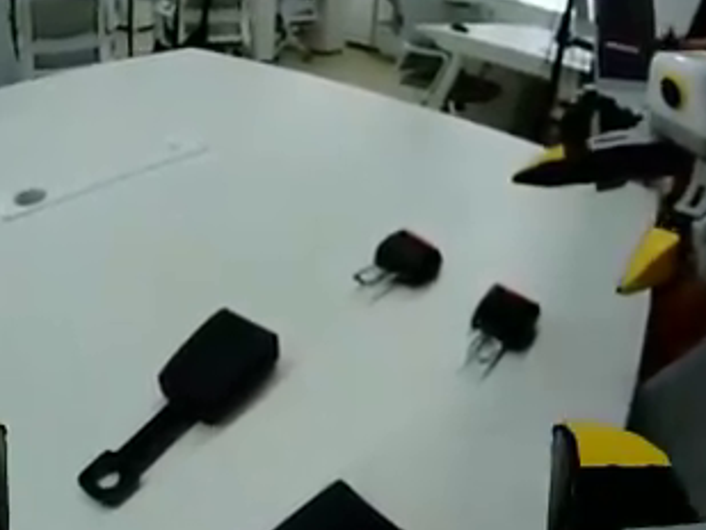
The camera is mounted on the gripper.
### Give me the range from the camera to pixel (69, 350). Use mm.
303 millimeters

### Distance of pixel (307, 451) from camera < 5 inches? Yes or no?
no

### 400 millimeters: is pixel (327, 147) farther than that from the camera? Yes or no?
yes

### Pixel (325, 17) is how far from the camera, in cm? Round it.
412 centimeters

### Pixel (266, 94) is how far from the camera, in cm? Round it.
83 centimeters

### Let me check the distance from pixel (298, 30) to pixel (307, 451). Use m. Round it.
4.53 meters

